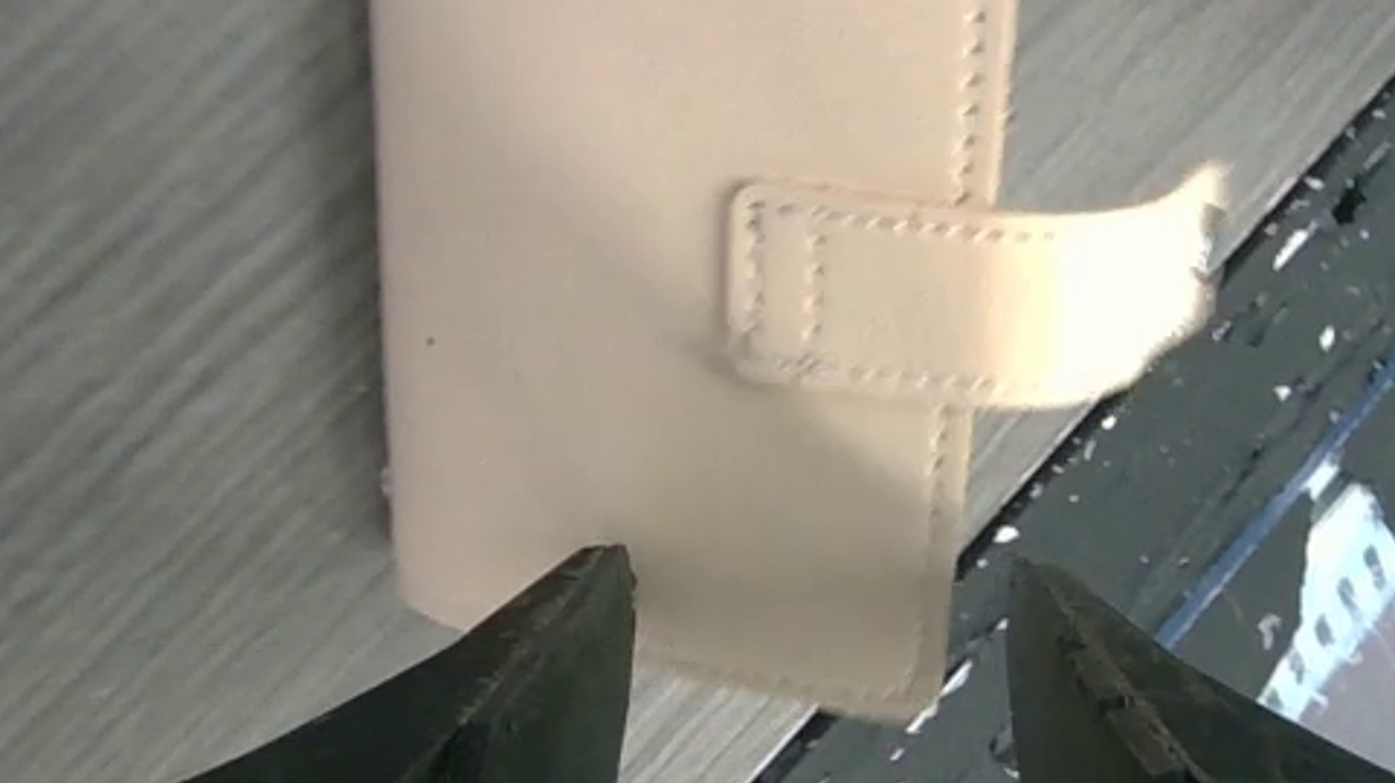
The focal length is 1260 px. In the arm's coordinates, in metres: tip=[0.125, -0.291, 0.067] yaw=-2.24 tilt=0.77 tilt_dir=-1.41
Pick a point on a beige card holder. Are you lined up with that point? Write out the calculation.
Beige card holder: pixel (720, 300)
Going straight down, the gripper lands at: (786, 559)
Offset right in the image ≈ -0.005 m
Offset up in the image ≈ 0.033 m
Image right, in the arm's axes = (cos(yaw), sin(yaw)) = (cos(-2.24), sin(-2.24)) = (-0.620, -0.784)
Image up, in the arm's axes = (-sin(yaw), cos(yaw)) = (0.784, -0.620)
Move = offset right · image right + offset up · image up = -0.005 · (-0.620, -0.784) + 0.033 · (0.784, -0.620) = (0.029, -0.017) m
Target = tip + move = (0.125, -0.291) + (0.029, -0.017) = (0.154, -0.308) m
Length of the move = √(0.029² + (-0.017)²) = 0.034 m
Lined up (within 0.02 m)? 0.034 ≥ 0.02, so no
